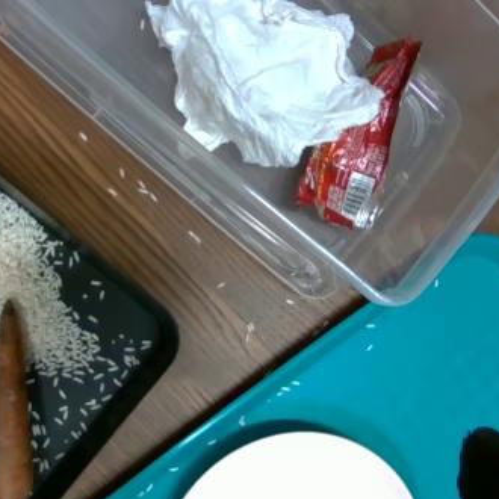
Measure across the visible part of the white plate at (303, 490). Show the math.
Real size ≈ 15.1 cm
Edges: (192, 488), (406, 488)
Apparent size = 406 - 192 = 214 px
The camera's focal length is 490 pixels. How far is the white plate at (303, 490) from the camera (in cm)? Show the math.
Depth = focal length × real size / apparent size = 490 × 15.1 / 214 = 34.6 cm
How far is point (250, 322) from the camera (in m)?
0.344
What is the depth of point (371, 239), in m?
0.356
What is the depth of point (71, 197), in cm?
32.3
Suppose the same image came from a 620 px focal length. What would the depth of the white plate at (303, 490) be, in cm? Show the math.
Depth = focal length × real size / apparent size = 620 × 15.1 / 214 = 43.7 cm
